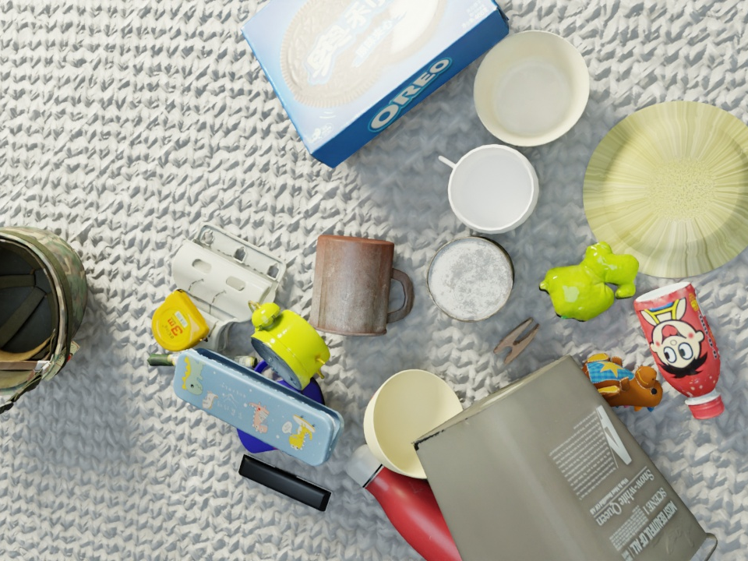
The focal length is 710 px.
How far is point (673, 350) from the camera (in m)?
0.71
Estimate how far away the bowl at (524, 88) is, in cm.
75.0
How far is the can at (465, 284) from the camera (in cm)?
77.9
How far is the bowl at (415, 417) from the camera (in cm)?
81.0
